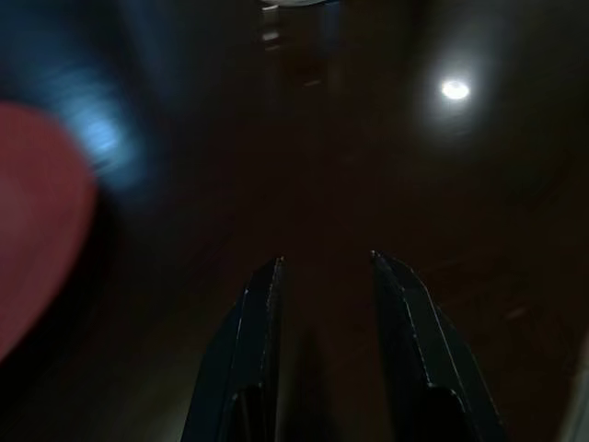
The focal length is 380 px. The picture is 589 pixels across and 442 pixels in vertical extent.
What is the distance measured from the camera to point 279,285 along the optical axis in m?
0.095

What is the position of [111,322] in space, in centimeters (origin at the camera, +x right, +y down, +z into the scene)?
(-7.8, 4.3, 15.6)

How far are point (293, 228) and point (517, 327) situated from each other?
105mm

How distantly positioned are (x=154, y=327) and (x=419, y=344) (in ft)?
0.395

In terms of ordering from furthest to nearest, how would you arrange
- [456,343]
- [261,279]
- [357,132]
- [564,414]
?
[357,132]
[564,414]
[261,279]
[456,343]

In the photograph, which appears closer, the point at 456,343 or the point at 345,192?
the point at 456,343

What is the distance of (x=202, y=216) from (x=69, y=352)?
82mm

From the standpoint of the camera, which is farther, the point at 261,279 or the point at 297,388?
the point at 297,388

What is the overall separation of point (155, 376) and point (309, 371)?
0.197 feet

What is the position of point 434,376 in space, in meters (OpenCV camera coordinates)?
(0.024, 0.027, 0.065)

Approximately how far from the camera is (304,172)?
0.211m

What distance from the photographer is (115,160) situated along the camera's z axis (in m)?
0.223

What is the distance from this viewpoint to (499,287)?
160 mm

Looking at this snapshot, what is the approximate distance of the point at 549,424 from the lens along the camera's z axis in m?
0.129

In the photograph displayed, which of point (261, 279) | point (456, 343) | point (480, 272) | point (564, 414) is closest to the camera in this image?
point (456, 343)

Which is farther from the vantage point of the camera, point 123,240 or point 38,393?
point 123,240

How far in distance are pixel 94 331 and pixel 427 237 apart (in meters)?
0.152

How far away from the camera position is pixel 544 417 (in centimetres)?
13.0

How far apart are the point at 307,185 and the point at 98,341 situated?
0.122m

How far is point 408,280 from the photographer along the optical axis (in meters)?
0.088

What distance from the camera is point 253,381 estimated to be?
6.5 centimetres

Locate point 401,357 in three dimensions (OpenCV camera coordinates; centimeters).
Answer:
(2.2, 2.9, 7.8)

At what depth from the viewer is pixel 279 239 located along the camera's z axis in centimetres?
18.1
